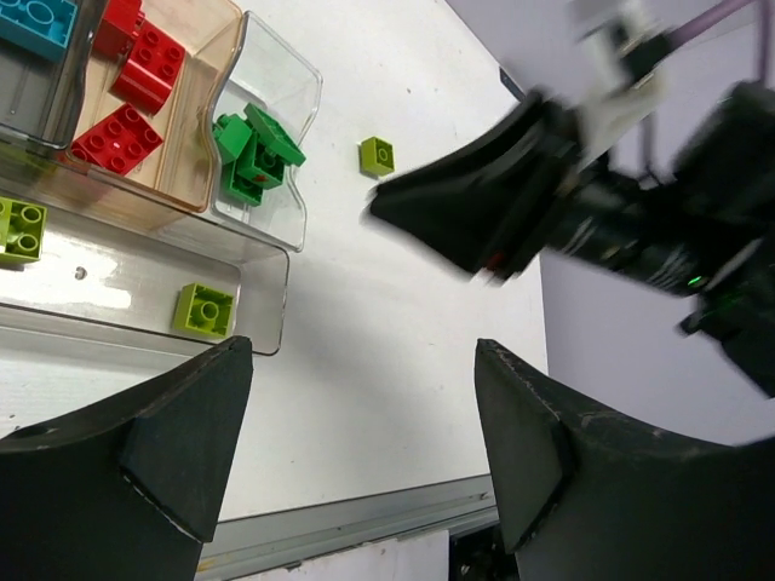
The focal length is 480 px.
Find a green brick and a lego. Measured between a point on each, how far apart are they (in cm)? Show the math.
Green brick: pixel (273, 136), depth ~ 34.5 cm
Lego: pixel (202, 311), depth ~ 34.2 cm
Difference across the image ~ 13.7 cm
Depth difference = 34.5 - 34.2 = 0.3 cm
Distance = sqrt(difference across the image**2 + depth difference**2) = sqrt(13.7**2 + 0.3**2) = 13.7 cm
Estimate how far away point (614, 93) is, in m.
0.209
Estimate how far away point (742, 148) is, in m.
0.220
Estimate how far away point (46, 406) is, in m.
0.269
